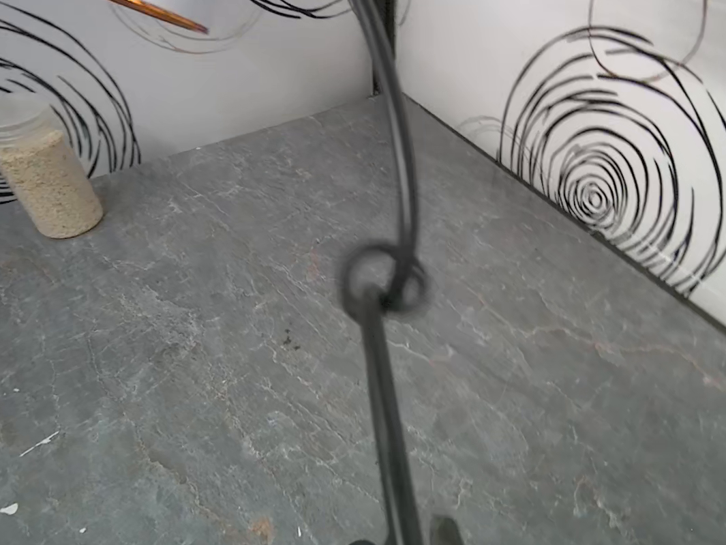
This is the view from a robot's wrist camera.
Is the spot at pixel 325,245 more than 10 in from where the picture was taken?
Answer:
yes
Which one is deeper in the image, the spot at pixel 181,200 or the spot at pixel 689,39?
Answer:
spot at pixel 181,200
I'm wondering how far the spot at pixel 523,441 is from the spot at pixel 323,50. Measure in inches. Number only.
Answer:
24.9
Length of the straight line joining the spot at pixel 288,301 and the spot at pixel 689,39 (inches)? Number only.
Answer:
17.3
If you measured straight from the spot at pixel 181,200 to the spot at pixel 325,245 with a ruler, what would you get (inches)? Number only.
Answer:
7.5
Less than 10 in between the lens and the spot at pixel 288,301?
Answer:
no
